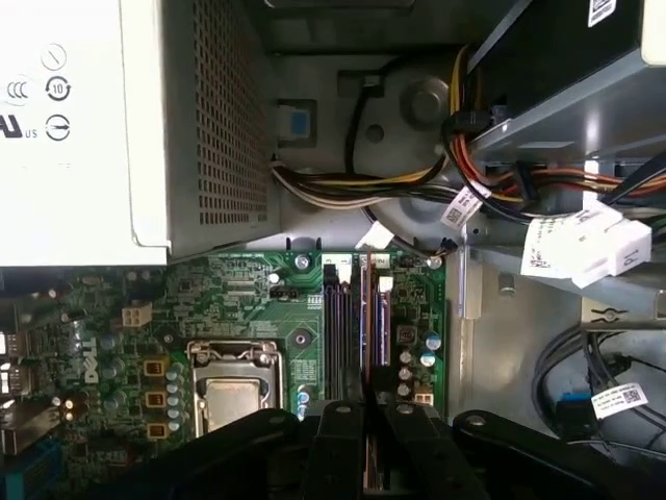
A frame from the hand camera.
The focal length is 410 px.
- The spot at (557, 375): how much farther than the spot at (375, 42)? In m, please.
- Relative to the spot at (375, 42), the spot at (557, 375) is further back by 0.038 m.
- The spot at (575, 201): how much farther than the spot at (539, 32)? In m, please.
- Relative to the spot at (539, 32), the spot at (575, 201) is further back by 0.109 m.
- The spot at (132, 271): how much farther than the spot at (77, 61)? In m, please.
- Relative to the spot at (77, 61), the spot at (132, 271) is further back by 0.147 m.
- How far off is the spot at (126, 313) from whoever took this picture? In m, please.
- The photo places the spot at (126, 313) at a depth of 0.221 m.
